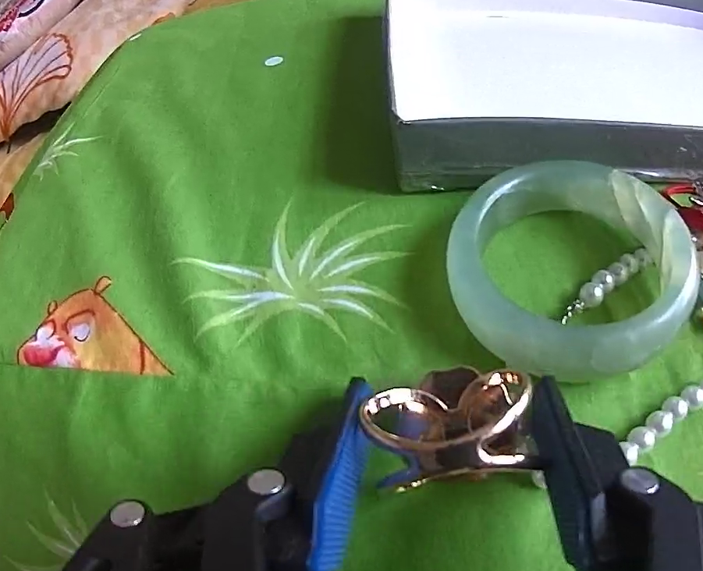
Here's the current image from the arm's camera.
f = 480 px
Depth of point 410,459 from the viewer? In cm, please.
It's 10.5 cm away.

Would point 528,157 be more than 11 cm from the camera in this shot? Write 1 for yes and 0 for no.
1

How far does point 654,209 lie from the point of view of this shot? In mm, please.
Point 654,209 sits about 127 mm away.

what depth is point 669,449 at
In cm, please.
10.5 cm.

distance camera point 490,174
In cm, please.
About 16.2 cm.

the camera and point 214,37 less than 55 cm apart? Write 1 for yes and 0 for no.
1

